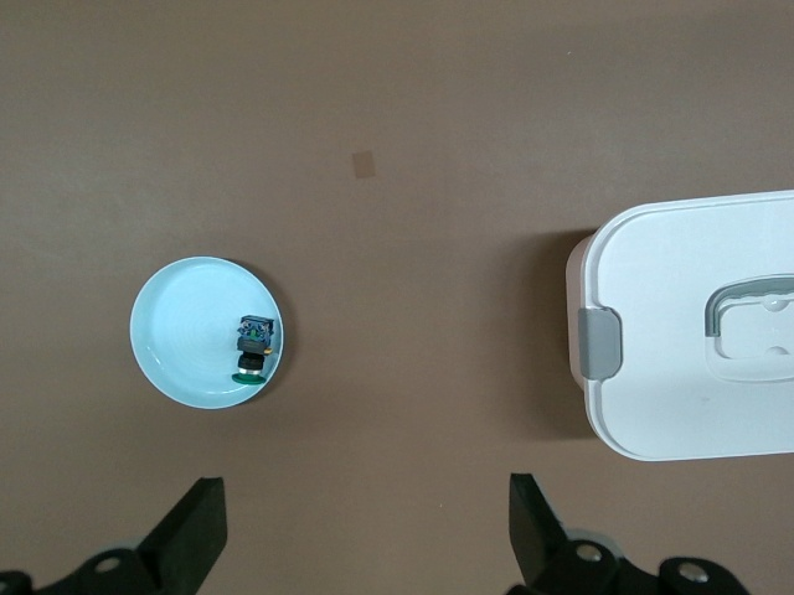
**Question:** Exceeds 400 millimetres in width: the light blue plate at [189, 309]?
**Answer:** no

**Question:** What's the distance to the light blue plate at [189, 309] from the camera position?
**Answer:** 588 millimetres

